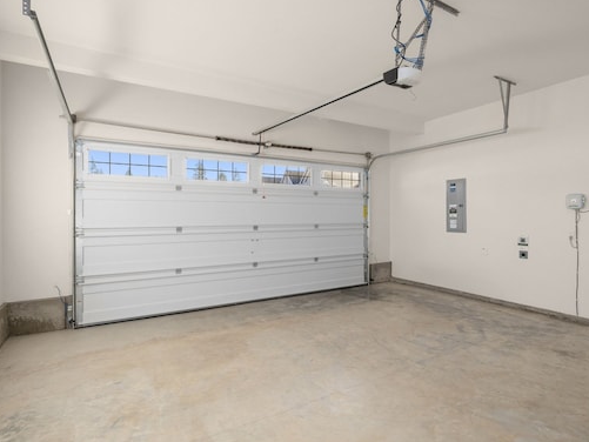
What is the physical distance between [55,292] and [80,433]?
255 cm

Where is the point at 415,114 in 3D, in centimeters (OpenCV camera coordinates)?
(216, -189, 574)

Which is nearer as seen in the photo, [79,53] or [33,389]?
[33,389]

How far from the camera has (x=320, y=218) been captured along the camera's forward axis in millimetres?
6057

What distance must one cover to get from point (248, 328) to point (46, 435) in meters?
2.19

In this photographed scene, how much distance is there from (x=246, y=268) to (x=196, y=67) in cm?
296

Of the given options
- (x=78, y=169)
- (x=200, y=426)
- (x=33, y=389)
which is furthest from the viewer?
(x=78, y=169)

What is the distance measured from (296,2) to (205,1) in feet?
2.44

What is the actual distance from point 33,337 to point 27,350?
1.47ft

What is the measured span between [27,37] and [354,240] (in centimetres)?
535

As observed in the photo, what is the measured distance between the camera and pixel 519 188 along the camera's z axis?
15.5 feet

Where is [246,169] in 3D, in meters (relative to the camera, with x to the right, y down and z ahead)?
(-0.76, -0.83, 5.37)

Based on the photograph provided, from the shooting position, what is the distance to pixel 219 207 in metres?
5.12

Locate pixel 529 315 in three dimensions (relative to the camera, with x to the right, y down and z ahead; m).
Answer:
(3.24, 1.30, 4.41)

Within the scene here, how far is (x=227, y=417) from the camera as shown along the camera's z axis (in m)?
2.31

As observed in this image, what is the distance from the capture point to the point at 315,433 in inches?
83.3

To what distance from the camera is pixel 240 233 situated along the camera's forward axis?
5.30 m

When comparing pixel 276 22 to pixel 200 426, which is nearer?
pixel 200 426

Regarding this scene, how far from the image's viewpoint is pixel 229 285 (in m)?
5.24

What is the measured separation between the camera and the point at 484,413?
7.39 ft

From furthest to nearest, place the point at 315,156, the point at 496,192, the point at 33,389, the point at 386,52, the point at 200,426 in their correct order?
the point at 315,156 → the point at 496,192 → the point at 386,52 → the point at 33,389 → the point at 200,426

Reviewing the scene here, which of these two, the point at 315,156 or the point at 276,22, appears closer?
the point at 276,22

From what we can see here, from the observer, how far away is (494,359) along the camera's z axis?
10.2 ft
